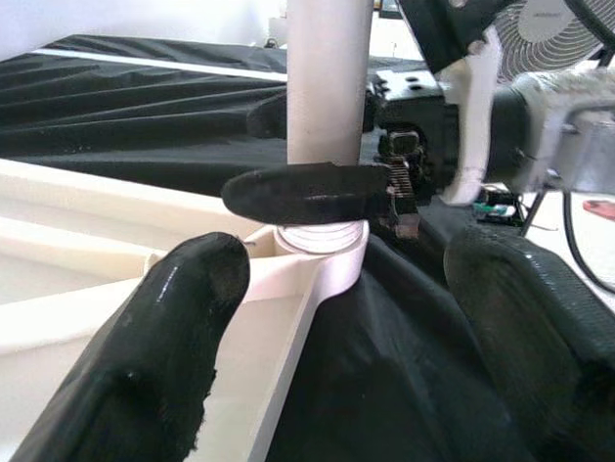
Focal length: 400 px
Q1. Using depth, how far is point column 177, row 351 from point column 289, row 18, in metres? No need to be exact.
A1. Estimated: 0.15 m.

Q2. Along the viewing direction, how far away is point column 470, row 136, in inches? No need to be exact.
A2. The camera is 6 in from point column 470, row 136.

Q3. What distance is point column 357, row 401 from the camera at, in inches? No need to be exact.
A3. Depth: 8 in.

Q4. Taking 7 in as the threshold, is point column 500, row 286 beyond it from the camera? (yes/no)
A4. No

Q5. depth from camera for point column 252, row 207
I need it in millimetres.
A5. Depth: 162 mm.

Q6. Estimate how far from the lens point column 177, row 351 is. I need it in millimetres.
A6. That's 62 mm.

